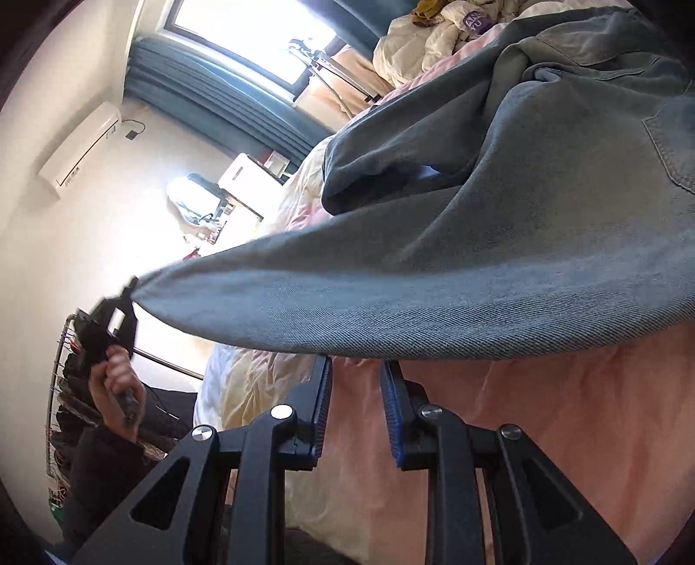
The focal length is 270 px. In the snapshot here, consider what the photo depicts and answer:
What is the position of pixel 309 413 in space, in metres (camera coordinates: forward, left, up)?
(0.082, 0.015, -0.040)

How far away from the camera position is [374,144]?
0.237 m

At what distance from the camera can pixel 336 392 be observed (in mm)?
247

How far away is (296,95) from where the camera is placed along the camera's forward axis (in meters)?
1.496

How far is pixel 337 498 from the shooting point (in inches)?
7.14

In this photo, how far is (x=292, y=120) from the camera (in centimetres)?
151.7

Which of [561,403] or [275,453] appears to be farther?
[561,403]

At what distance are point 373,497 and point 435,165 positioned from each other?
0.898 feet

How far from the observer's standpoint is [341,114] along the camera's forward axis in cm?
143.4

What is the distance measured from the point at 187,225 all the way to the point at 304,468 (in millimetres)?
1941

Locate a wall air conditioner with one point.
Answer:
(81,144)

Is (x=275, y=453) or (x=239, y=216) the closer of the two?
(x=275, y=453)

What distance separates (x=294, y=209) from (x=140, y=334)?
130.9cm

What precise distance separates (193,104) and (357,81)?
135.4 centimetres

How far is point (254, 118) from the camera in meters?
1.506

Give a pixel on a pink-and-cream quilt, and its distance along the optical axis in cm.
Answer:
(543, 435), 10.5 cm

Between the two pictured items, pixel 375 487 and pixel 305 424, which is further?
pixel 375 487

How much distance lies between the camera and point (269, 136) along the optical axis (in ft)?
5.409

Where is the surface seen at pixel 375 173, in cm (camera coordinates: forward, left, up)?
(22.9, -2.1, 11.0)
